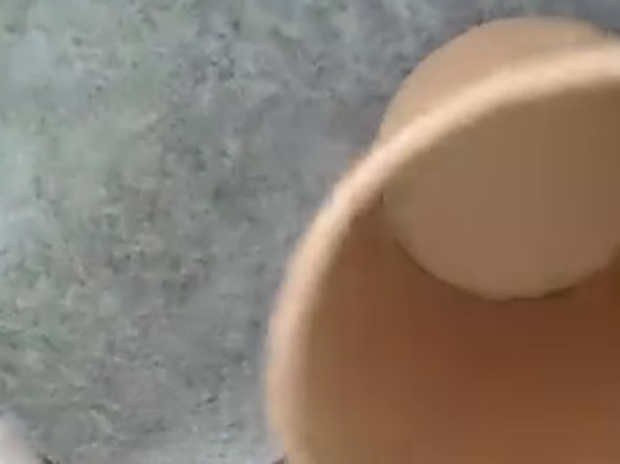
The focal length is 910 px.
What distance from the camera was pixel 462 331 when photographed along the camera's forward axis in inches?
7.04

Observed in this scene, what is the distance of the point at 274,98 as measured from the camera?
18.5 centimetres

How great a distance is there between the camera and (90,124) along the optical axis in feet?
0.65

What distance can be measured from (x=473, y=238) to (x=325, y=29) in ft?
0.16

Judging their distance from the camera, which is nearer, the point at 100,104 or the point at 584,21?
the point at 584,21

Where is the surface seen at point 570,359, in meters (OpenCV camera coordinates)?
(0.049, 0.024, 0.169)

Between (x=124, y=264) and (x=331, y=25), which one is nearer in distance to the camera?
(x=331, y=25)

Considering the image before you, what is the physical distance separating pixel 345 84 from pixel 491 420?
70 millimetres

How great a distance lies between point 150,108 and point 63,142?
0.071 ft

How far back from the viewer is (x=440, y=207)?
0.605 feet

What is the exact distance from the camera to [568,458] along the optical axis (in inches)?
5.77

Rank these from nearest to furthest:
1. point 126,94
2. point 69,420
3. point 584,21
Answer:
point 584,21, point 126,94, point 69,420

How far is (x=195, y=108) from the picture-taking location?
19.0cm

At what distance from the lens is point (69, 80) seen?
19.5cm

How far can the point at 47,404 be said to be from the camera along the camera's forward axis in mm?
228

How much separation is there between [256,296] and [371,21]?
0.213 feet

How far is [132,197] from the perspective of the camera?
201mm

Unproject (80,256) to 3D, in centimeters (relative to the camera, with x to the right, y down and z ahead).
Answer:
(-5.1, 0.6, 21.0)

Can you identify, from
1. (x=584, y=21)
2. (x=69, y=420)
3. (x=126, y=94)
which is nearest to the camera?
(x=584, y=21)

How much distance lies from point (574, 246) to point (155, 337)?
9.7 centimetres

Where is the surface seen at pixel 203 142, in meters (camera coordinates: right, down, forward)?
(-0.021, -0.018, 0.193)

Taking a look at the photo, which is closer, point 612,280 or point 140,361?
point 612,280

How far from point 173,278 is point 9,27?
59 mm
